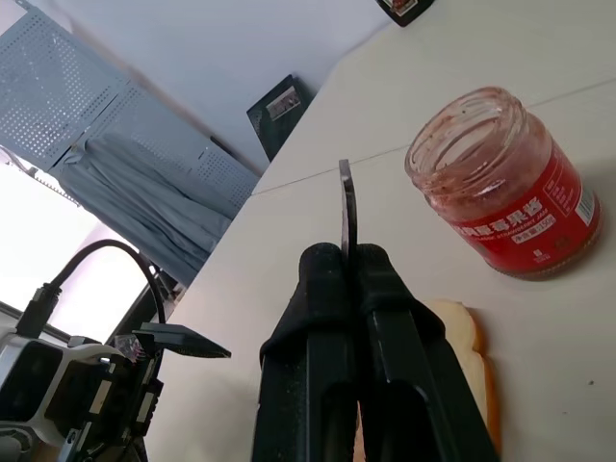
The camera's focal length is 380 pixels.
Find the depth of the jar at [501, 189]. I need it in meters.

~0.154 meters

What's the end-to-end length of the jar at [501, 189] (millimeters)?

~92 millimeters

